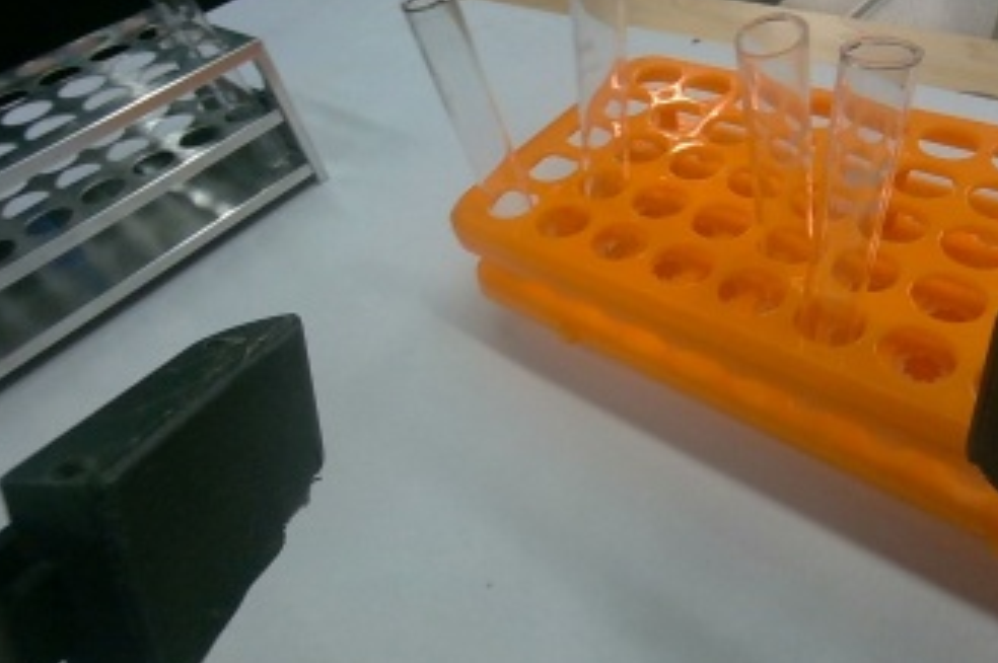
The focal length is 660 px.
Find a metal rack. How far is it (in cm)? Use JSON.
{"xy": [132, 171], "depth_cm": 28.4}
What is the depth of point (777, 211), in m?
0.19
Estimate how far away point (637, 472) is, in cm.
20.5
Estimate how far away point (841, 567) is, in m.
0.18
